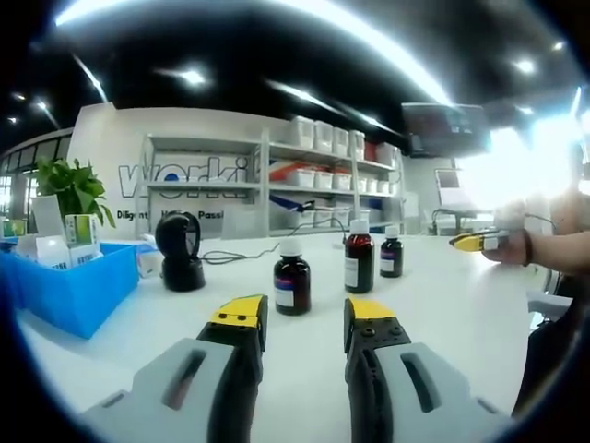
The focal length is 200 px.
The distance between the lens and the surface at (206,120) is 223.4 centimetres.
The segment joining the surface at (277,215) and the surface at (317,145) has a length of 108.2 centimetres.
Comparing the surface at (395,258) and the surface at (277,215), the more distant object is the surface at (277,215).
